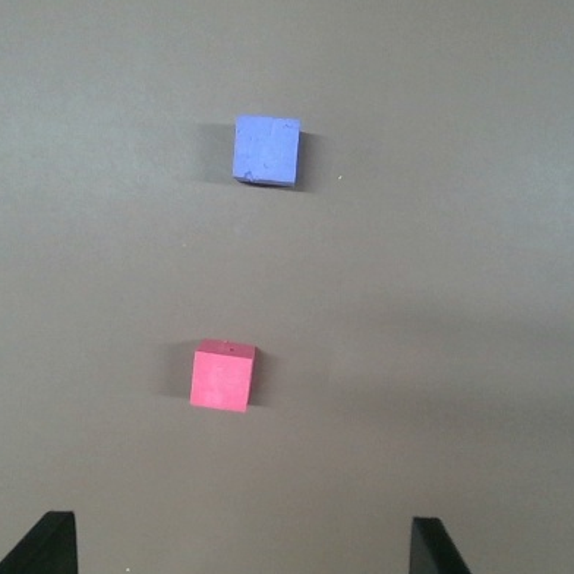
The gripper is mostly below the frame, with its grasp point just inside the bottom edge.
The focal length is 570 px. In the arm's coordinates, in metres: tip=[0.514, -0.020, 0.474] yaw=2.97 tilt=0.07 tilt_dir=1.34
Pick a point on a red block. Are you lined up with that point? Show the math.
Red block: pixel (223, 377)
Where the gripper would land: (272, 324)
Error right in the image ≈ -0.052 m
Error up in the image ≈ -0.047 m
Image right, in the arm's axes = (cos(yaw), sin(yaw)) = (cos(2.97), sin(2.97)) = (-0.985, 0.171)
Image up, in the arm's axes = (-sin(yaw), cos(yaw)) = (-0.171, -0.985)
Move = error right × image right + error up × image up = -0.052 × (-0.985, 0.171) + (-0.047) × (-0.171, -0.985) = (0.059, 0.037) m
New position = tip + move = (0.514, -0.020) + (0.059, 0.037) = (0.573, 0.017) m
Length of the move = √(0.059² + 0.037²) = 0.070 m
Lined up (within 0.02 m)? 0.070 ≥ 0.02, so no
